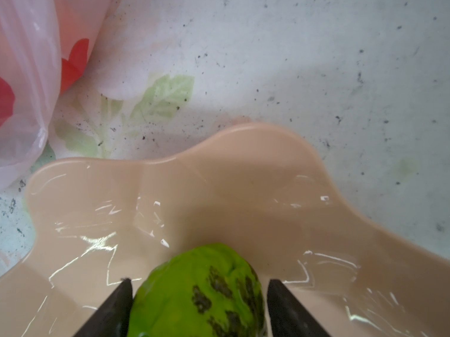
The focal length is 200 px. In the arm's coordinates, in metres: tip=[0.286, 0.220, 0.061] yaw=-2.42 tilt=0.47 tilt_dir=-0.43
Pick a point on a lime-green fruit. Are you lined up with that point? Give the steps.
Lime-green fruit: pixel (199, 298)
Where the gripper would land: (197, 292)
Gap right in the picture ~ 0.005 m
Gap up in the picture ~ 0.012 m (measured in the arm's xy plane; from this camera angle, the point appears below the landing spot)
Picture right, in the arm's axes = (cos(yaw), sin(yaw)) = (cos(-2.42), sin(-2.42)) = (-0.751, -0.661)
Picture up, in the arm's axes = (-sin(yaw), cos(yaw)) = (0.661, -0.751)
Move = gap right * picture right + gap up * picture up = 0.005 * (-0.751, -0.661) + 0.012 * (0.661, -0.751) = (0.004, -0.012) m
Target = tip + move = (0.286, 0.220) + (0.004, -0.012) = (0.290, 0.208) m
Length of the move = sqrt(0.004**2 + (-0.012)**2) = 0.013 m
Lined up (within 0.02 m)? 0.013 < 0.02, so yes
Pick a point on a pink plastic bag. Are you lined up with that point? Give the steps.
Pink plastic bag: pixel (28, 39)
Where the gripper would land: (197, 292)
Gap right in the picture ~ -0.076 m
Gap up in the picture ~ 0.111 m
Picture right, in the arm's axes = (cos(yaw), sin(yaw)) = (cos(-2.42), sin(-2.42)) = (-0.751, -0.661)
Picture up, in the arm's axes = (-sin(yaw), cos(yaw)) = (0.661, -0.751)
Move = gap right * picture right + gap up * picture up = -0.076 * (-0.751, -0.661) + 0.111 * (0.661, -0.751) = (0.130, -0.033) m
Target = tip + move = (0.286, 0.220) + (0.130, -0.033) = (0.416, 0.187) m
Length of the move = sqrt(0.130**2 + (-0.033)**2) = 0.134 m
Lined up (within 0.02 m)? 0.134 >= 0.02, so no
